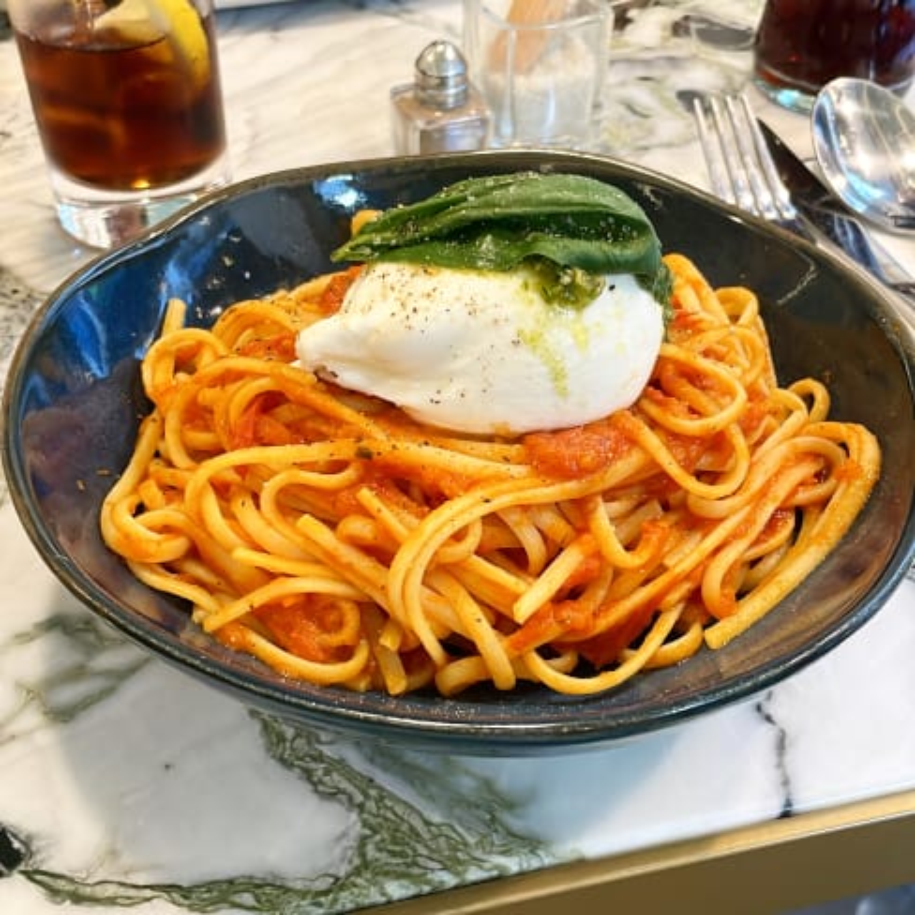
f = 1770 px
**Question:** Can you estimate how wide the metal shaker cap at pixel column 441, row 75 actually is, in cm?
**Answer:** 2.5 cm.

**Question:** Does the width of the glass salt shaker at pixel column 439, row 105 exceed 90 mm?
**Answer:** No.

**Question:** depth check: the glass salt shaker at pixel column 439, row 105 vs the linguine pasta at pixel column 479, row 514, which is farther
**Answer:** The glass salt shaker.

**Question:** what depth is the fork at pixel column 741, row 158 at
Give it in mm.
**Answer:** 673 mm.

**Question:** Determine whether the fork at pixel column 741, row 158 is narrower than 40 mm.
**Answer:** Yes.

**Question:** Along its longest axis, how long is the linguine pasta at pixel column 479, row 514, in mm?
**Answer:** 209 mm.

